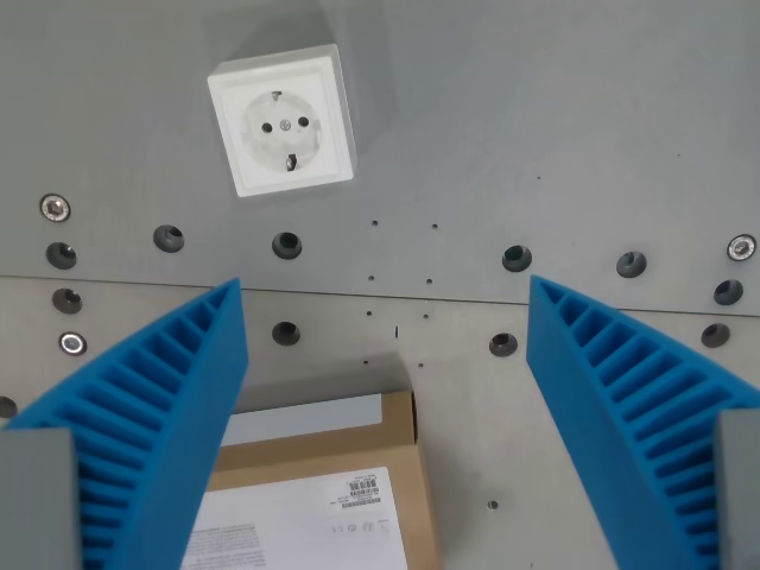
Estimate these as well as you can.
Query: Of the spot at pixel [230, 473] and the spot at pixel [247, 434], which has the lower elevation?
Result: spot at pixel [247, 434]
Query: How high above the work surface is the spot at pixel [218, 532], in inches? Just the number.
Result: 2.5
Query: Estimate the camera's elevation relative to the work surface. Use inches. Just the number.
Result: 15.8
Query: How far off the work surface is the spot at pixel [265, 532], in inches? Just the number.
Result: 2.5
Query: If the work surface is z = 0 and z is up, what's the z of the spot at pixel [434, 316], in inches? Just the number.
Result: 0.0
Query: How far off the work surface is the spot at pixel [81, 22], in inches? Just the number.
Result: 0.0
